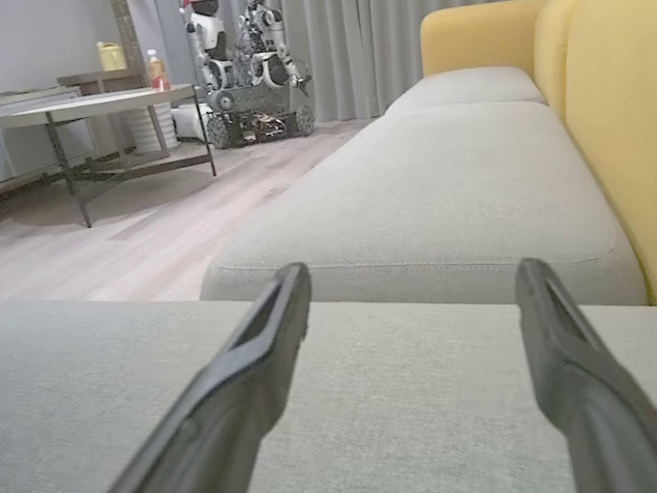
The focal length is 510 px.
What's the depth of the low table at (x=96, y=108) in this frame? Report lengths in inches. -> Its depth is about 82.9 in.
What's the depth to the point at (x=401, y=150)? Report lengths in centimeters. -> I'd say 97.5 cm.
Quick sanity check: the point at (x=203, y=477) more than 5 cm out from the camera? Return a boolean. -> true
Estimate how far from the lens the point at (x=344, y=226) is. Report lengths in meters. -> Close to 0.676 m.
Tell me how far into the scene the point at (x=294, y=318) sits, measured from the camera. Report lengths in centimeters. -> Roughly 10.0 cm from the viewpoint.
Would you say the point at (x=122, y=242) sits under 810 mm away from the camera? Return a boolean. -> false
